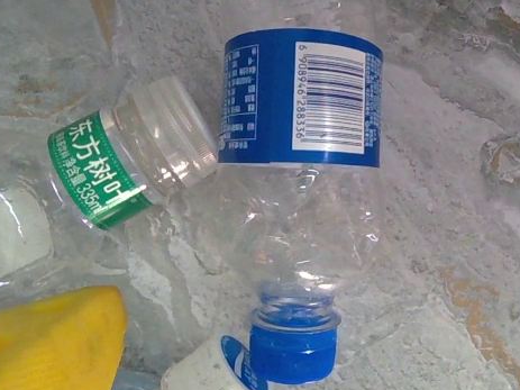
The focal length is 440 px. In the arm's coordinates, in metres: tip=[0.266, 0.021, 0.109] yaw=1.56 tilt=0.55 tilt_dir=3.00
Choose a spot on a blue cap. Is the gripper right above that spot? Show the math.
Blue cap: pixel (293, 352)
Where the gripper would land: (314, 267)
Error right in the image ≈ -0.007 m
Error up in the image ≈ -0.027 m
Image right, in the arm's axes = (cos(yaw), sin(yaw)) = (cos(1.56), sin(1.56)) = (0.011, 1.000)
Image up, in the arm's axes = (-sin(yaw), cos(yaw)) = (-1.000, 0.011)
Move = error right × image right + error up × image up = -0.007 × (0.011, 1.000) + (-0.027) × (-1.000, 0.011) = (0.027, -0.007) m
New position = tip + move = (0.266, 0.021) + (0.027, -0.007) = (0.293, 0.014) m
Length of the move = √(0.027² + (-0.007)²) = 0.028 m
Lined up (within 0.02 m)? 0.028 ≥ 0.02, so no
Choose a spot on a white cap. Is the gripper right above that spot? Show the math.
White cap: pixel (211, 384)
Where the gripper would land: (314, 267)
Error right in the image ≈ -0.034 m
Error up in the image ≈ -0.037 m
Image right, in the arm's axes = (cos(yaw), sin(yaw)) = (cos(1.56), sin(1.56)) = (0.011, 1.000)
Image up, in the arm's axes = (-sin(yaw), cos(yaw)) = (-1.000, 0.011)
Move = error right × image right + error up × image up = -0.034 × (0.011, 1.000) + (-0.037) × (-1.000, 0.011) = (0.037, -0.034) m
New position = tip + move = (0.266, 0.021) + (0.037, -0.034) = (0.303, -0.013) m
Length of the move = √(0.037² + (-0.034)²) = 0.050 m
Lined up (within 0.02 m)? 0.050 ≥ 0.02, so no
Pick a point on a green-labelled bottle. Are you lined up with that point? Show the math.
Green-labelled bottle: pixel (124, 160)
Where the gripper would land: (314, 267)
Error right in the image ≈ -0.063 m
Error up in the image ≈ 0.034 m
Image right, in the arm's axes = (cos(yaw), sin(yaw)) = (cos(1.56), sin(1.56)) = (0.011, 1.000)
Image up, in the arm's axes = (-sin(yaw), cos(yaw)) = (-1.000, 0.011)
Move = error right × image right + error up × image up = -0.063 × (0.011, 1.000) + 0.034 × (-1.000, 0.011) = (-0.035, -0.063) m
New position = tip + move = (0.266, 0.021) + (-0.035, -0.063) = (0.231, -0.042) m
Length of the move = √((-0.035)² + (-0.063)²) = 0.072 m
Lined up (within 0.02 m)? 0.072 ≥ 0.02, so no
